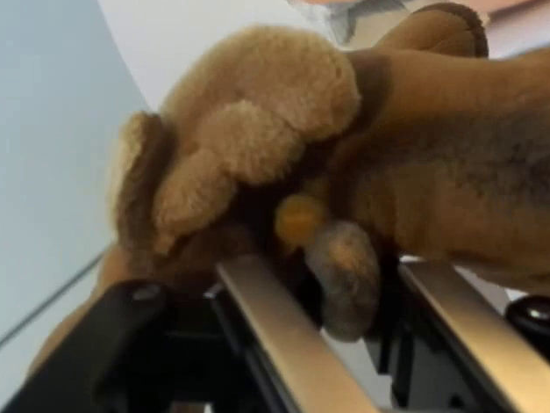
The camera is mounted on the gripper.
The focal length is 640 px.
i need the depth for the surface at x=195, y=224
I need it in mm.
129 mm

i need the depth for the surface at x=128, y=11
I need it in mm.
684 mm

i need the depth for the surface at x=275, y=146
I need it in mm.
124 mm

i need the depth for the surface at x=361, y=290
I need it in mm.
125 mm

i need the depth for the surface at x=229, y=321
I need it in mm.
112 mm

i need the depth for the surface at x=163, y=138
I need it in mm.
132 mm

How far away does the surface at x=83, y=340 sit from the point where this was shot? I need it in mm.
103 mm

